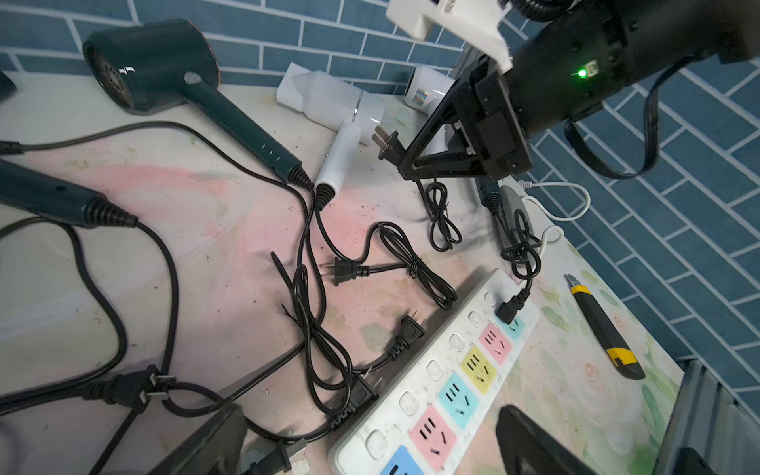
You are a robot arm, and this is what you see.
Starting at the black plug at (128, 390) in the picture, which direction, left or right, leads horizontally to the white power strip?
[A] left [B] right
Answer: [B] right
When shrinking the frame from the left edge only, which survives the crop longest, the white power strip or the black plug?
[A] the white power strip [B] the black plug
Answer: [A] the white power strip
